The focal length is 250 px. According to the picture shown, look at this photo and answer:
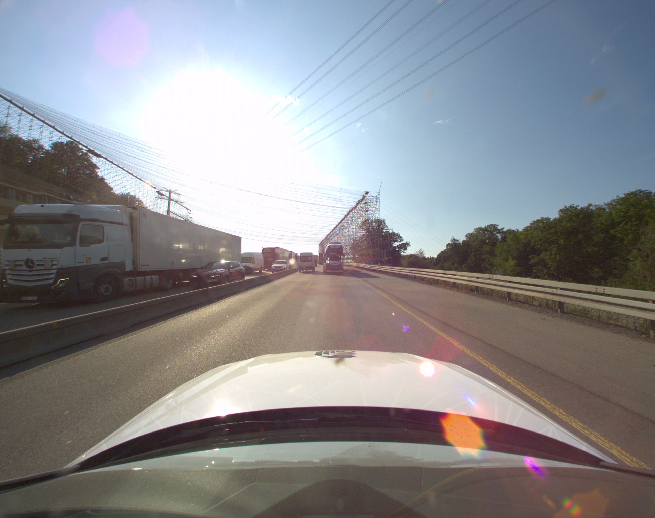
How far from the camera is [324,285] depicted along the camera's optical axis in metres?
15.3

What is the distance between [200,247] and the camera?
54.1ft

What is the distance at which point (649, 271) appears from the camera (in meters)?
32.2

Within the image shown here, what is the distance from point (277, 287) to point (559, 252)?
5938 cm

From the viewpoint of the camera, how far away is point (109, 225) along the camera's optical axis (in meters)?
9.77

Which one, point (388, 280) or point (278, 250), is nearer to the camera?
point (388, 280)

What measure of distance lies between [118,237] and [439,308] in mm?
12630

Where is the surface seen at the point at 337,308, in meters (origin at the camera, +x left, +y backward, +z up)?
(-0.17, -7.78, -1.59)

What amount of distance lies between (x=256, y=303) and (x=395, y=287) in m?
7.70

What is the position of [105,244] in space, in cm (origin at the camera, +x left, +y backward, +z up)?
(881, -953, 49)

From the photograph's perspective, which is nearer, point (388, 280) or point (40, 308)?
point (40, 308)

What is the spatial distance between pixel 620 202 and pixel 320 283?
63.7 meters

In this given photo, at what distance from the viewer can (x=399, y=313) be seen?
6.90 metres

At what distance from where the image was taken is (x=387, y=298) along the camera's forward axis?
9485mm

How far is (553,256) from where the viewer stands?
169ft

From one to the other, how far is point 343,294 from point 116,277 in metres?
9.56

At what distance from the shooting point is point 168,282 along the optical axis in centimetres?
1352

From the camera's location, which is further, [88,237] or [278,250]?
[278,250]

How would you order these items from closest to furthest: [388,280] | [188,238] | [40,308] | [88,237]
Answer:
1. [40,308]
2. [88,237]
3. [188,238]
4. [388,280]

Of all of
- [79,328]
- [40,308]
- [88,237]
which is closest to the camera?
[79,328]

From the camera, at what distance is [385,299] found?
926 cm

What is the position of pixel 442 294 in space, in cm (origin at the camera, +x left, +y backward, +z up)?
(-479, -1062, -155)

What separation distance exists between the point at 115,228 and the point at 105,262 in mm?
1454
